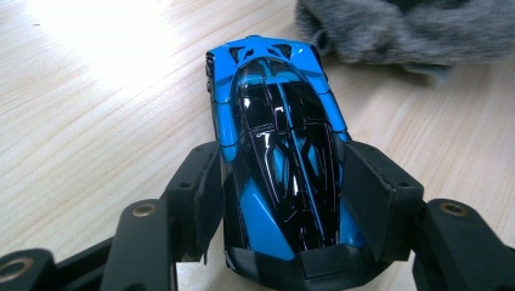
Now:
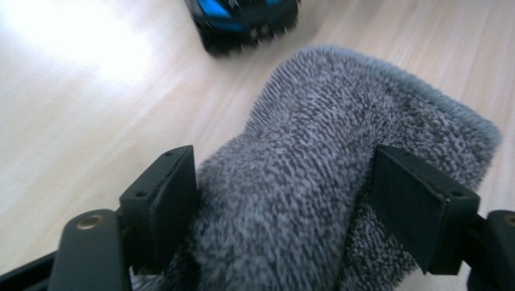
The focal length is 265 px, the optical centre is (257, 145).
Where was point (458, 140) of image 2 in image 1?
out of view
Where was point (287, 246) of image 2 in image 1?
out of view
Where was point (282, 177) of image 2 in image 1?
out of view
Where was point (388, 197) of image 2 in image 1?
on the gripper
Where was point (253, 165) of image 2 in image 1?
out of view
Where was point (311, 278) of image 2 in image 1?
out of view
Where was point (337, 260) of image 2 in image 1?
out of view
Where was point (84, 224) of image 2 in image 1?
on the gripper
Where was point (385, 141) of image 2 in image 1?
moved
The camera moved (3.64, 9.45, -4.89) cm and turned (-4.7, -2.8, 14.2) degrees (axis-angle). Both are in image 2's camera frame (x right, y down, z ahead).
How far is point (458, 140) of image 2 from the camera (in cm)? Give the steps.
In image 1: out of view, so can't triangulate
Estimated depth ≈ 9.3 cm
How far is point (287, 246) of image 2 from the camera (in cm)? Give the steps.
In image 1: out of view, so can't triangulate
Estimated depth ≈ 7.9 cm
